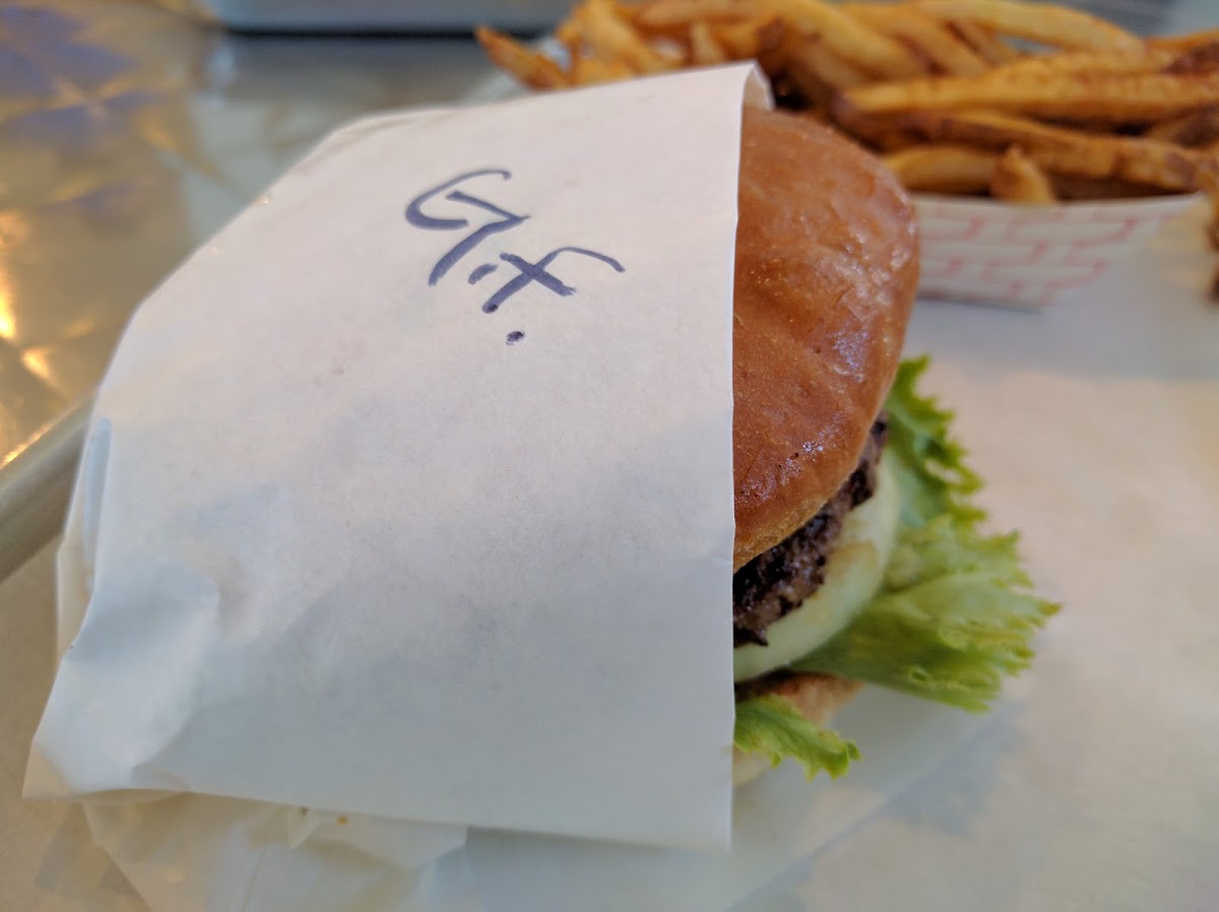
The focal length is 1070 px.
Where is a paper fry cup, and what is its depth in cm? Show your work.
Pixel: (1029, 245)
Edges: (921, 260), (1202, 196)
Apparent size = √((1202 - 921)² + (260 - 196)²) = 288 px
True size ≈ 7.2 cm
Distance = focal length × true size / apparent size = 1070 × 7.2 / 288 = 26.8 cm
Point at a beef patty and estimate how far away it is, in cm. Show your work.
Pixel: (798, 554)
Edges: (735, 644), (886, 421)
Apparent size = √((886 - 735)² + (644 - 421)²) = 269 px
True size ≈ 4.5 cm
Distance = focal length × true size / apparent size = 1070 × 4.5 / 269 = 17.9 cm
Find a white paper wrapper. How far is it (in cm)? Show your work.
Pixel: (428, 486)
Edges: (245, 840), (702, 72)
Apparent size = √((702 - 245)² + (840 - 72)²) = 894 px
True size ≈ 12.6 cm
Distance = focal length × true size / apparent size = 1070 × 12.6 / 894 = 15.1 cm
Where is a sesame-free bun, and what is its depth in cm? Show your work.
Pixel: (810, 316)
Edges: (787, 535), (828, 129)
Apparent size = √((828 - 787)² + (535 - 129)²) = 408 px
True size ≈ 6.4 cm
Distance = focal length × true size / apparent size = 1070 × 6.4 / 408 = 16.8 cm
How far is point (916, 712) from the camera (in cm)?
20.0
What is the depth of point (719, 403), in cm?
14.1
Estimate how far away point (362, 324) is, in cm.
15.8
